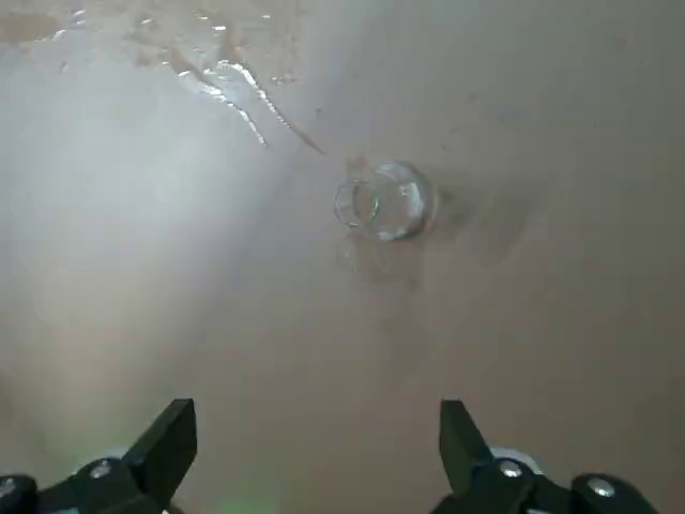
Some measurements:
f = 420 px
From where this photo was taken, how far away is the spot at pixel (x=429, y=289)? [mm] Roughly is fine. ~458 mm
Not the pixel distance, the real one: how far is the spot at pixel (x=429, y=289) from the spot at pixel (x=431, y=196)? [mm] Roughly is fine. ~102 mm
I'm wondering how far the spot at pixel (x=400, y=426) is from the spot at pixel (x=275, y=66). [mm] Roughly is fine. ~440 mm
I'm checking: the spot at pixel (x=400, y=426) further than 750 mm from the camera? no
i need the depth for the spot at pixel (x=302, y=163)
[mm] Roughly is fine. ~472 mm
How much distance separates the camera from the spot at pixel (x=431, y=196)? [mm] Roughly is fine. ~443 mm
Report the depth value at the spot at pixel (x=234, y=29). [mm] Roughly is fine. ~469 mm
